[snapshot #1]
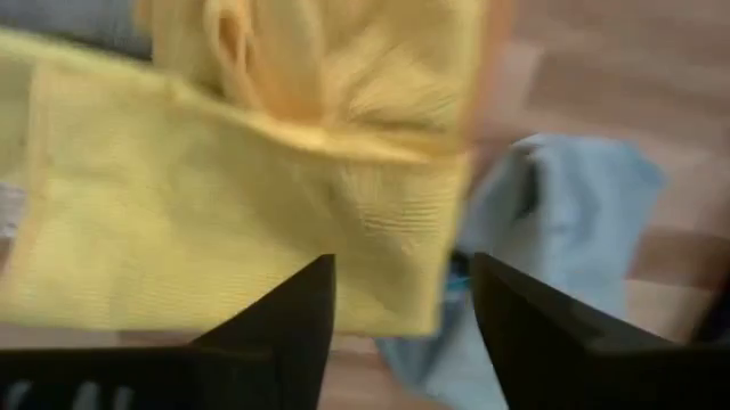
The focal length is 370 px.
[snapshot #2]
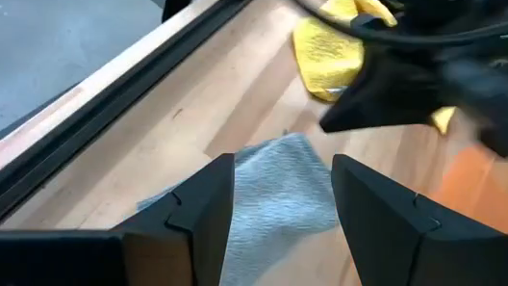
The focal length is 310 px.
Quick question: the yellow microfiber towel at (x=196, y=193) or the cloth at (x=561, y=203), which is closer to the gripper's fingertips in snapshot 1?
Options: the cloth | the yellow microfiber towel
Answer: the yellow microfiber towel
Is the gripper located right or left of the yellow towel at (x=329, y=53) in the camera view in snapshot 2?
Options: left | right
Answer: left
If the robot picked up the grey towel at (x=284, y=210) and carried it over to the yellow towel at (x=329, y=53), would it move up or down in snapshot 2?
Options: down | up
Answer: up
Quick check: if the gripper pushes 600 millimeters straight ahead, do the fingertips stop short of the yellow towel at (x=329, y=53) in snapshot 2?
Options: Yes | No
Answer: No
